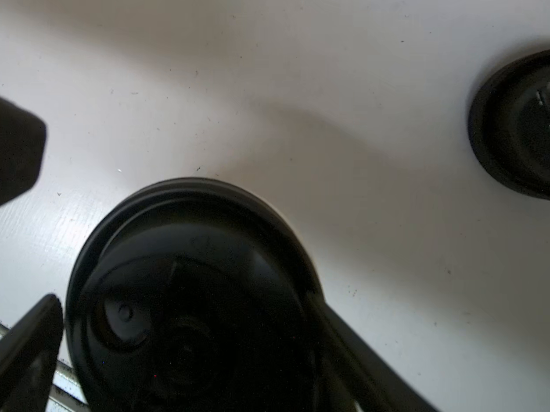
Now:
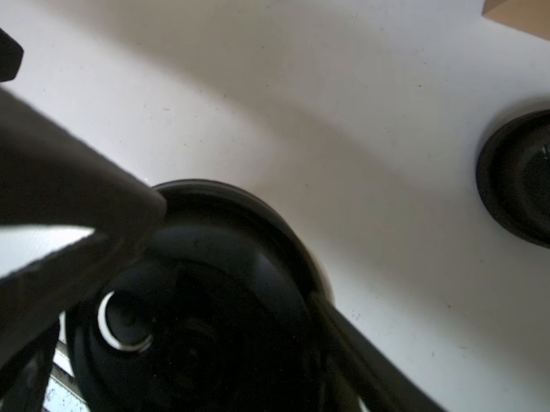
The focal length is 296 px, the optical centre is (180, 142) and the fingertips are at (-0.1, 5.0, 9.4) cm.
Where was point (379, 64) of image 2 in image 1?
[357, 23]
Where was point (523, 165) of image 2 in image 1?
[517, 114]
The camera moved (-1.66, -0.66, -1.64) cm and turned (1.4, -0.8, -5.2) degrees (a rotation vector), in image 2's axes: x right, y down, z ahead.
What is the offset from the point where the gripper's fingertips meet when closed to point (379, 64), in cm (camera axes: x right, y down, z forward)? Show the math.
In image 1: (357, 23)
Lens distortion: small, but non-square pixels can throw off triangulation
Depth ≈ 22.9 cm
Right of the camera ≈ 15.3 cm
Down from the camera ≈ -5.6 cm
Offset = (right, down, depth) - fingertips = (15.3, -5.6, 22.9) - (-0.1, 5.0, 9.4) = (15.4, -10.6, 13.5) cm
Between the fingers? no
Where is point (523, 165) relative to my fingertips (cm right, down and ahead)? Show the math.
In image 1: (517, 114)
Lens distortion: small, but non-square pixels can throw off triangulation
Depth ≈ 19.1 cm
Right of the camera = (x - centre x) · depth / focal length = (523 - 180) · 19.1 / 296 = 22.1 cm
Down from the camera = (y - centre y) · depth / focal length = (165 - 142) · 19.1 / 296 = 1.5 cm
Offset = (right, down, depth) - fingertips = (22.1, 1.5, 19.1) - (-0.1, 5.0, 9.4) = (22.2, -3.5, 9.7) cm
Between the fingers? no
